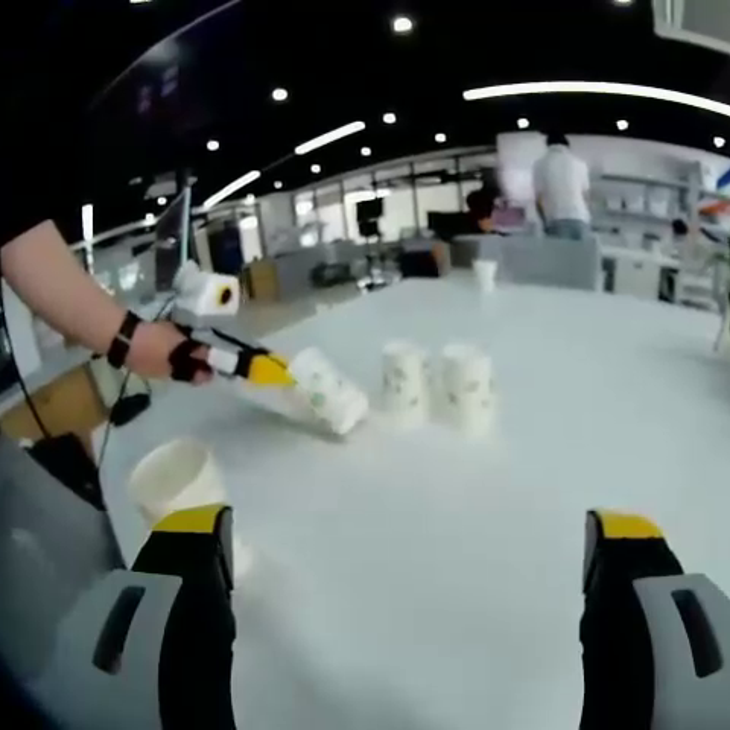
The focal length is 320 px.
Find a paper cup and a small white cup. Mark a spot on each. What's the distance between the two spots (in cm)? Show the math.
Paper cup: pixel (336, 402), depth: about 33.2 cm
Small white cup: pixel (485, 269), depth: about 93.7 cm
Gap in the image plane: about 46.7 cm
Depth gap = 93.7 - 33.2 = 60.5 cm
Straight-line distance = sqrt(gap in the image plane^2 + depth gap^2) = sqrt(46.7^2 + 60.5^2) = 76.4 cm
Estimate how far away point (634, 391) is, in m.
0.37
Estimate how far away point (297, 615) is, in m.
0.17
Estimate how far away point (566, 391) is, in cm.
39.7
